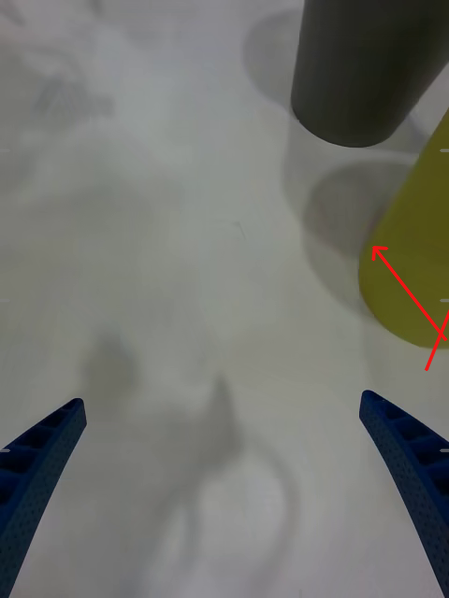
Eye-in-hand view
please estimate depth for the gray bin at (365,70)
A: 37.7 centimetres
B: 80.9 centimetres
A
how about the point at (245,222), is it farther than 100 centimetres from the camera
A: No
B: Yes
A
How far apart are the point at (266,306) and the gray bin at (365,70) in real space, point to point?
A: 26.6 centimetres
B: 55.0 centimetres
A
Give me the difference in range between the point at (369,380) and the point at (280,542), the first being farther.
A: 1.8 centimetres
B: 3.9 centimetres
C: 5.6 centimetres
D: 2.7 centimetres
C
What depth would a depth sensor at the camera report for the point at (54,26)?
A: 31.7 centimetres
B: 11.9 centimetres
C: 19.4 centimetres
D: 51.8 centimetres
D
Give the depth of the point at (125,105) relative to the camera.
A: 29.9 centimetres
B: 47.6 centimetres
B
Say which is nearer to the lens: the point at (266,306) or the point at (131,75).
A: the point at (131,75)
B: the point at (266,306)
B
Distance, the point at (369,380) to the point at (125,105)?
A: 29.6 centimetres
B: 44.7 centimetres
B
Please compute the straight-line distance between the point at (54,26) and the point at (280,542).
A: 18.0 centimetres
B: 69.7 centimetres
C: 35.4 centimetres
B
